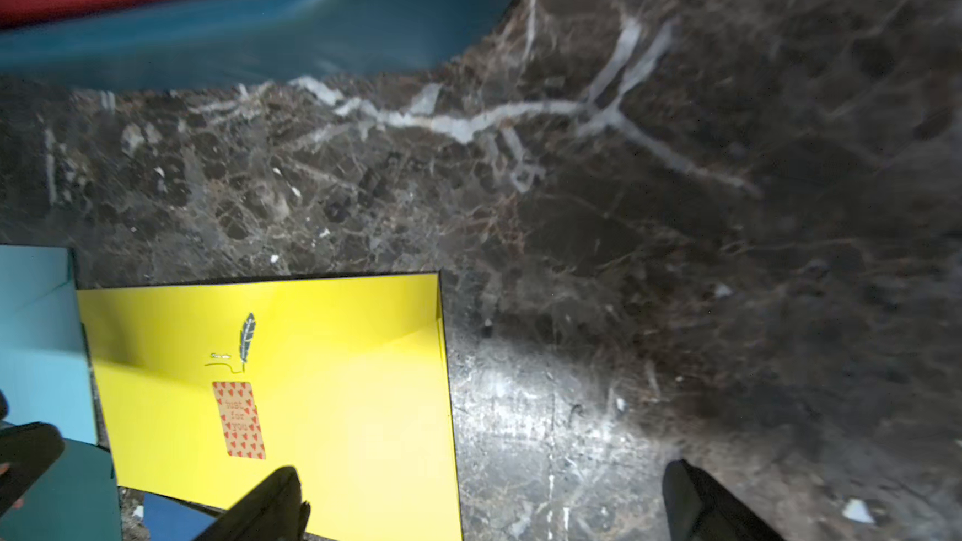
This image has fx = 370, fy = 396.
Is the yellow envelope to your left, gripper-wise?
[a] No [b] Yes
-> [b]
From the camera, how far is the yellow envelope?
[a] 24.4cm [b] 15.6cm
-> [b]
